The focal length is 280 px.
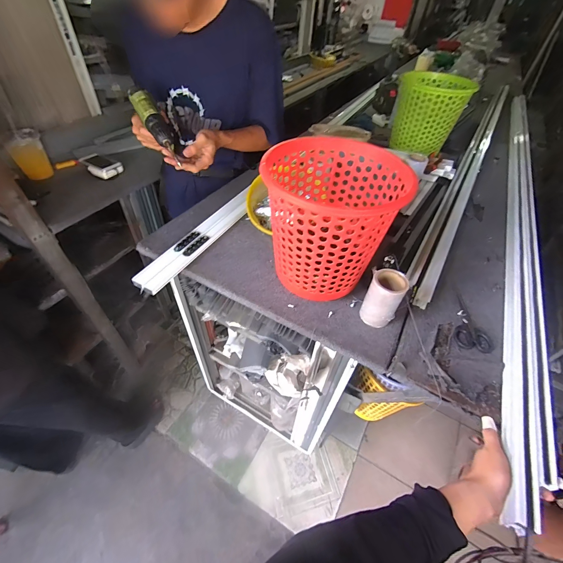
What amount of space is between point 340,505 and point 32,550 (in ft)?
3.80

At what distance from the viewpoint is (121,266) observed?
153.3cm

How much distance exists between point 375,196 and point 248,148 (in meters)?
0.46

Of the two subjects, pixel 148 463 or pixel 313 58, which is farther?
pixel 313 58

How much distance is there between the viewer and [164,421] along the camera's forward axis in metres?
1.37

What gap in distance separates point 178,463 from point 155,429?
0.645 ft

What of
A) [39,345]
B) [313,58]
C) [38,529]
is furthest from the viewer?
[313,58]

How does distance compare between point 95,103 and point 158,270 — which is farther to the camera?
point 95,103

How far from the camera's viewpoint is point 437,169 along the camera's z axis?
0.94 metres

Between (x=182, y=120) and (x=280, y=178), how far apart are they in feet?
1.55

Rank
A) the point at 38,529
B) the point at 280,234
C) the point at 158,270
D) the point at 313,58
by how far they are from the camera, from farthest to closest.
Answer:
the point at 313,58
the point at 38,529
the point at 158,270
the point at 280,234

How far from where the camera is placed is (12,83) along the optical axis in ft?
3.19

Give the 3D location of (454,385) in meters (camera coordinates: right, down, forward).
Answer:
(0.292, 0.175, 0.478)

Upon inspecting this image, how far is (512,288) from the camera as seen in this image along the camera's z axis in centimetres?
62.2

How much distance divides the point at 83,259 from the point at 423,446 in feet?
5.71

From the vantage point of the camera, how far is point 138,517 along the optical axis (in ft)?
3.69

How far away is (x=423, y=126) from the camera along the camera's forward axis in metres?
0.95

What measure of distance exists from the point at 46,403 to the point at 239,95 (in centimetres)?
109.1

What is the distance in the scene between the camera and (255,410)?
127.1 centimetres

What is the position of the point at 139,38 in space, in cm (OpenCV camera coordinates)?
(-35.4, -60.3, 70.6)

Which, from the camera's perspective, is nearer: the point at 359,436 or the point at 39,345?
the point at 39,345

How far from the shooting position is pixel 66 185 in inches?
38.89

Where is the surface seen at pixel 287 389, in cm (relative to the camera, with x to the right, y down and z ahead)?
(1.9, 35.7, 94.3)
